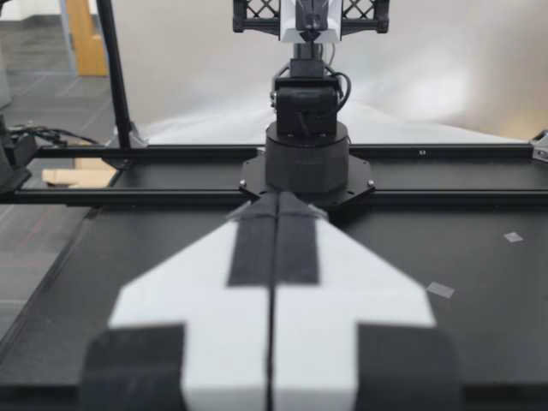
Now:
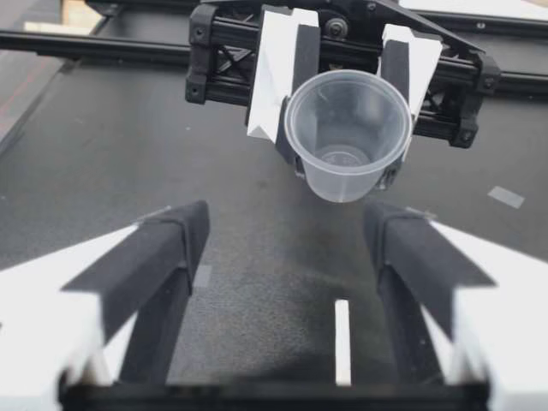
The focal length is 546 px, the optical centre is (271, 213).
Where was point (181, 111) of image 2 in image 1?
[184, 242]
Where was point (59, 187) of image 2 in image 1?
[92, 309]
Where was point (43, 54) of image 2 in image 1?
[71, 205]
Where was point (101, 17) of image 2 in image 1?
[116, 171]
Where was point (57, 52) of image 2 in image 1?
[83, 203]
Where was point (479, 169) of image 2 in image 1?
[420, 270]
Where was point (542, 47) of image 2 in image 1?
[474, 166]
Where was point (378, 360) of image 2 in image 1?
out of view
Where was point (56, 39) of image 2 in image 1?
[82, 193]
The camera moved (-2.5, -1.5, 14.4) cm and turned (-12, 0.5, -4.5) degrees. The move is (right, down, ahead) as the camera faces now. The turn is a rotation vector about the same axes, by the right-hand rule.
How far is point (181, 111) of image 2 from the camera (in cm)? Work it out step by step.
Same point in image 1: (184, 242)
Lens distortion: small
Without the rotation = (184, 242) rotated by (12, -0.5, 4.5) degrees = (181, 120)
Shift in y = 120 - 111 = 9 px, too small to triangulate
Estimated depth ~ 57.6 cm
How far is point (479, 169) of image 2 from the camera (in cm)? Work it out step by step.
Same point in image 1: (420, 270)
Lens distortion: small
Without the rotation = (420, 270) rotated by (12, -0.5, 4.5) degrees = (414, 167)
Shift in x = 414 - 479 = -65 px
Pixels from centre = 414 - 271 = 143 px
Depth = (focal length * move right - pixels from centre * move ahead) / shift = (546 * (-2.5) - 143 * 14.4) / (-65) = (-1365 - 2059.2) / (-65) = -3424.2 / (-65) = 52.7 cm
